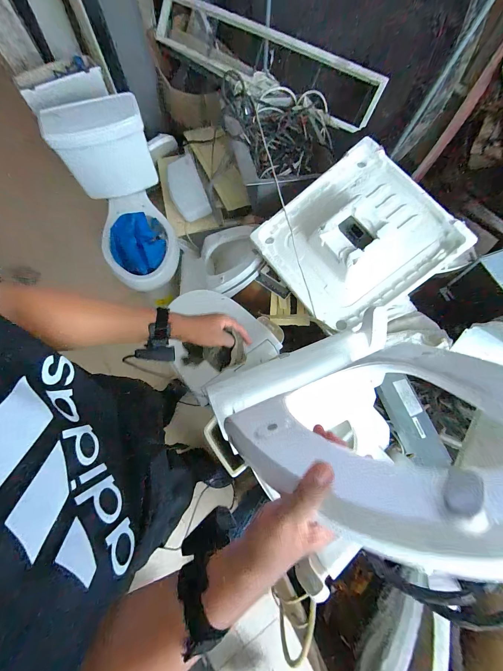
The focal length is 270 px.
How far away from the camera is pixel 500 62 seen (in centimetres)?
105.7

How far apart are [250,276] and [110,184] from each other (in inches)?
36.26

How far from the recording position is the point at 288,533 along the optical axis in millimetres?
243

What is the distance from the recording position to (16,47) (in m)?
1.705

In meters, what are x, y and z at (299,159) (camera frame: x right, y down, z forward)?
(0.238, -0.877, 1.338)

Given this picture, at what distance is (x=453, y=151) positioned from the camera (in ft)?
4.587

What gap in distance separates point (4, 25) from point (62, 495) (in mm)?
2756

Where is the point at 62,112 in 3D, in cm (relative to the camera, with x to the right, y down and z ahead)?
(-81.3, -95.7, 115.3)

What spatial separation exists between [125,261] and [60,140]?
573mm

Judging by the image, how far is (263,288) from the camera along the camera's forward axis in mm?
1275

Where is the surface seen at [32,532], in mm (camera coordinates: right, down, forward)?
(-164, 148, 201)

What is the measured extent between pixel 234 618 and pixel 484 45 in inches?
74.85

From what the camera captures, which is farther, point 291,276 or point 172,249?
point 172,249

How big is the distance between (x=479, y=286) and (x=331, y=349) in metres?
0.903

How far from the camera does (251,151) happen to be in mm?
1332

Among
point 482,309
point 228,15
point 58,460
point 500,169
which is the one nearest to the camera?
point 58,460

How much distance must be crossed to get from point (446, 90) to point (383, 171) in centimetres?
53.0

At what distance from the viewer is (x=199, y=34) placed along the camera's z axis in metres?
1.740

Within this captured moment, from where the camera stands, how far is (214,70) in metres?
1.585

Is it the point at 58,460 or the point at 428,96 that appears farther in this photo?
the point at 428,96

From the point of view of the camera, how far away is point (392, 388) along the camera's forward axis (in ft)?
3.057

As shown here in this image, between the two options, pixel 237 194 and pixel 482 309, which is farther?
pixel 237 194

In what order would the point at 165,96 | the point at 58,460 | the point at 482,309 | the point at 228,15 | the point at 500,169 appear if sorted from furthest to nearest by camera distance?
the point at 165,96, the point at 228,15, the point at 500,169, the point at 482,309, the point at 58,460
